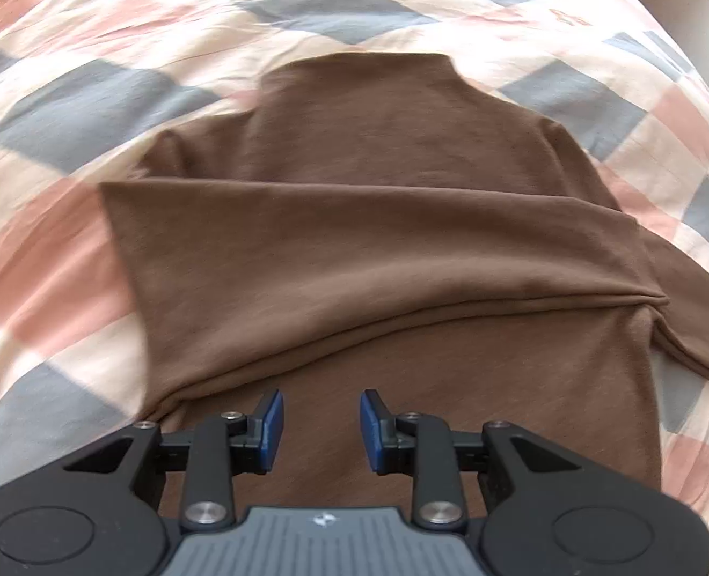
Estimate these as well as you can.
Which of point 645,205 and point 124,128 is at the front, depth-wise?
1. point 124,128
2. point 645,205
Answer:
1
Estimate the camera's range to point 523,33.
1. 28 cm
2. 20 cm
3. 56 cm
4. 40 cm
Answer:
4
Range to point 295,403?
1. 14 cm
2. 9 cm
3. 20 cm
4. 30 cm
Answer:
3
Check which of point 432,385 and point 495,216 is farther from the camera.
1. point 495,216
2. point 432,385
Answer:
1
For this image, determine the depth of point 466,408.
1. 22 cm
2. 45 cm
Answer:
1
